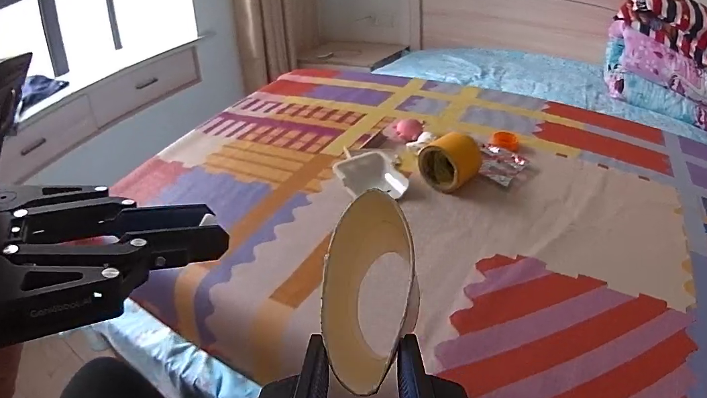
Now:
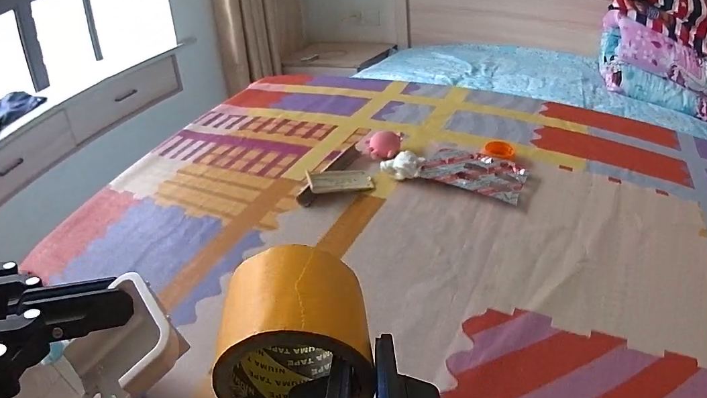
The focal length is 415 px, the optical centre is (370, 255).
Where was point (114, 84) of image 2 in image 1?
[135, 73]
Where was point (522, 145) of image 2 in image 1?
[525, 136]
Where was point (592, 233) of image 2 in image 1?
[581, 205]
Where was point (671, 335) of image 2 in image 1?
[644, 282]
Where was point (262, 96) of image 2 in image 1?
[295, 86]
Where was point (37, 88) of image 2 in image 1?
[58, 73]
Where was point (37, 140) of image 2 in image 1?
[59, 122]
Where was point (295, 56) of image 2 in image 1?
[310, 53]
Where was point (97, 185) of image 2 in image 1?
[116, 169]
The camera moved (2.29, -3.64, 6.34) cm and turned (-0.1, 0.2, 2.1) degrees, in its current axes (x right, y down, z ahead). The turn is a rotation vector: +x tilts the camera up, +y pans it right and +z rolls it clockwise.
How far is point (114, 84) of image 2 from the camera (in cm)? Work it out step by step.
In image 1: (135, 73)
Lens distortion: too large to triangulate
Depth by eye ~ 123.3 cm
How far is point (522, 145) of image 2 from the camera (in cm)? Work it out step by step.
In image 1: (525, 136)
Lens distortion: too large to triangulate
Depth by eye ~ 37.9 cm
